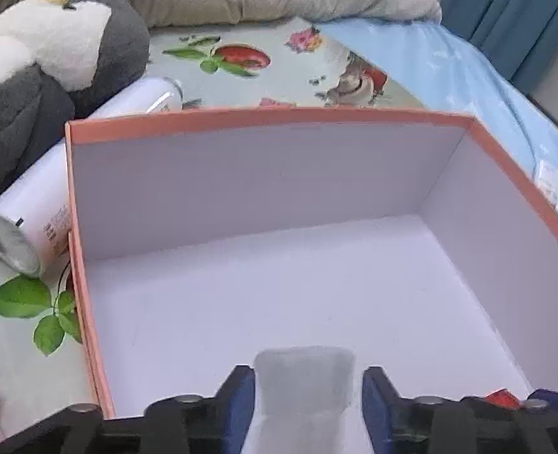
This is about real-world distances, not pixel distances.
Euclidean the spot at (153, 39)–the spot at (208, 391)	441 mm
more distant of the spot at (153, 39) / the spot at (514, 316)	the spot at (153, 39)
camera range to the spot at (515, 42)	1966 mm
